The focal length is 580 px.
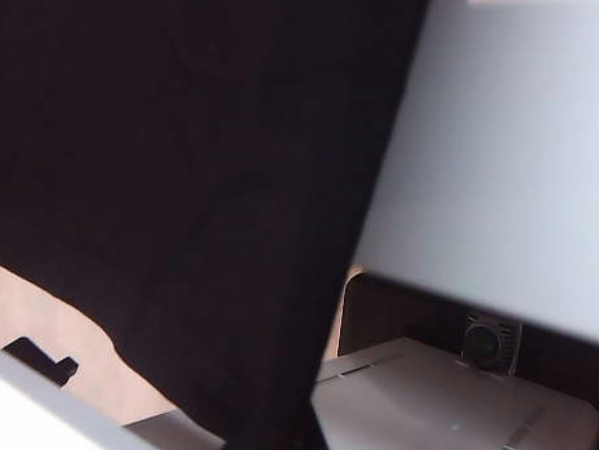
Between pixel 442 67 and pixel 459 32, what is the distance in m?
0.011

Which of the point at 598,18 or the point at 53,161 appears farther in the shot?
the point at 53,161

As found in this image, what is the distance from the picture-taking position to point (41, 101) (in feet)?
0.914

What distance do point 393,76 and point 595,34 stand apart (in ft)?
0.200

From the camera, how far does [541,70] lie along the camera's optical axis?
0.149 m

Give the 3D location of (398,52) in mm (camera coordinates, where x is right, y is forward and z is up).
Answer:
(31, 179, 54)

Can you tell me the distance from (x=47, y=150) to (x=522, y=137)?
220 millimetres

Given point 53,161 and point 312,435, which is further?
point 53,161

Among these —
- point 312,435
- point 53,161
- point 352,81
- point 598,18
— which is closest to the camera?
point 312,435

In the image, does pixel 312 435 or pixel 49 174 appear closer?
pixel 312 435

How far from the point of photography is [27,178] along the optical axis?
291 millimetres

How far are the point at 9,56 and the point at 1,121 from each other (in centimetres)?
3.2

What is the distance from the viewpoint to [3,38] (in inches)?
11.18

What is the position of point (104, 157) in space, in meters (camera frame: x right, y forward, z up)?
(-0.086, 0.265, 0.030)

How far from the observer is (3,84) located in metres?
0.289

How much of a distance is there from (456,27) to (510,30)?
0.016 metres

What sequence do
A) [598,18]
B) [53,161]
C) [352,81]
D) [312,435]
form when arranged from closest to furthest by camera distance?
[312,435]
[598,18]
[352,81]
[53,161]

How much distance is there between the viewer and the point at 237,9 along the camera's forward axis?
0.211 meters

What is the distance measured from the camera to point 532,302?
0.522 feet

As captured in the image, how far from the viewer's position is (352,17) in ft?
0.599

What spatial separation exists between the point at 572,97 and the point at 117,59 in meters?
0.186

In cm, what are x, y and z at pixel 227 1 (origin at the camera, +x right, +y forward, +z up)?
(-2.6, 21.3, 8.2)

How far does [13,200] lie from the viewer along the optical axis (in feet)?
0.975
